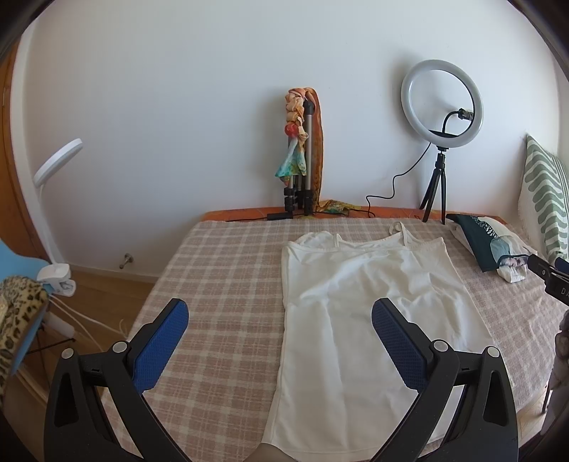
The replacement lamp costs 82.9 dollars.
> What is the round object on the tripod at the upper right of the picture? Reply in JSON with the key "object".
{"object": "ring light"}
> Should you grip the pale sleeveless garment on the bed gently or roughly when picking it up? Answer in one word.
Gently
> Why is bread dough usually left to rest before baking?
So it can rise
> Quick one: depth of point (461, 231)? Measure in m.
0.423
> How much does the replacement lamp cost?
82.9 dollars
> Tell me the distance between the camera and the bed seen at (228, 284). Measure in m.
0.382
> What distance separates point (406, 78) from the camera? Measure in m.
0.383
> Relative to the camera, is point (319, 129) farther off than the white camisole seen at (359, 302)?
yes
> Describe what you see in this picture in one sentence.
A pale sleeveless garment is laid out on a checked bedspread against a white wall, with a ring light on a tripod behind it and black gripper fingers with blue pads in the foreground.
